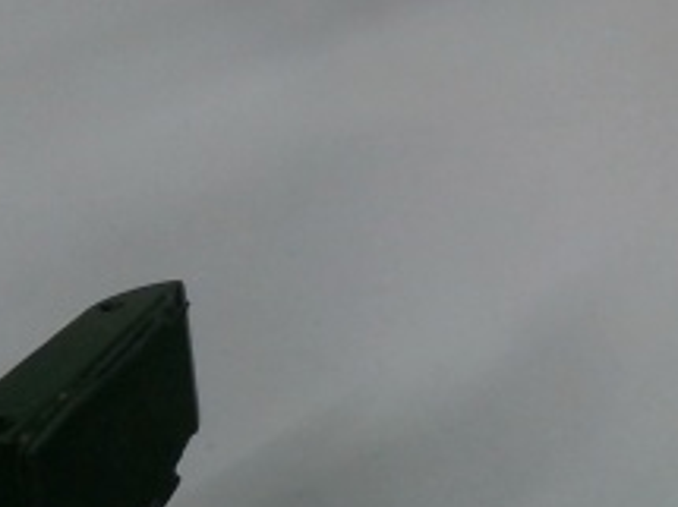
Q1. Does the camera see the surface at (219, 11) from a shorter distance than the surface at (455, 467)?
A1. no

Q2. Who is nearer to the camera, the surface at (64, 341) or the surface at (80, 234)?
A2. the surface at (64, 341)

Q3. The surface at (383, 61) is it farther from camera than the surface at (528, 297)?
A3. yes

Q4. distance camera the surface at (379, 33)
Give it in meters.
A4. 0.200 meters

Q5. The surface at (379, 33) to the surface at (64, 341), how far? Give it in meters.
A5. 0.148 meters

